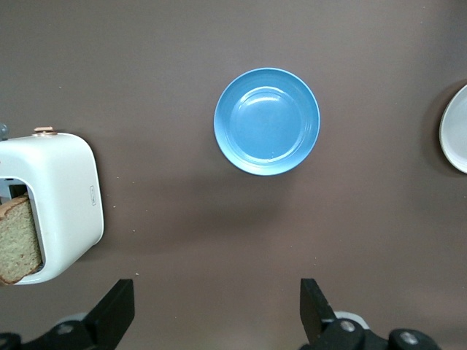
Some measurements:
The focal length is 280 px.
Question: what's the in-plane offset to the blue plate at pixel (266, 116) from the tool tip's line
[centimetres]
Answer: right 6.8 cm, up 14.7 cm

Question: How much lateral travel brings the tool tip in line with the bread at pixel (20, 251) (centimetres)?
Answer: left 29.8 cm

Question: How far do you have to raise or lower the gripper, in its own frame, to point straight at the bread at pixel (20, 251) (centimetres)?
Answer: down 6.3 cm

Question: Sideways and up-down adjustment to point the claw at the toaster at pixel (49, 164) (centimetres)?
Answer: left 26.8 cm, up 6.0 cm

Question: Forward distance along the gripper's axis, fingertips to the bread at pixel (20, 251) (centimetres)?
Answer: approximately 23.0 cm

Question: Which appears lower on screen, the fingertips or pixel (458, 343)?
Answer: pixel (458, 343)

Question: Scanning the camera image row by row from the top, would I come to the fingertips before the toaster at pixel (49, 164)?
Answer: no

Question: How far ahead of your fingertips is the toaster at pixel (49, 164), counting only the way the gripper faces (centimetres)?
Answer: approximately 25.9 cm

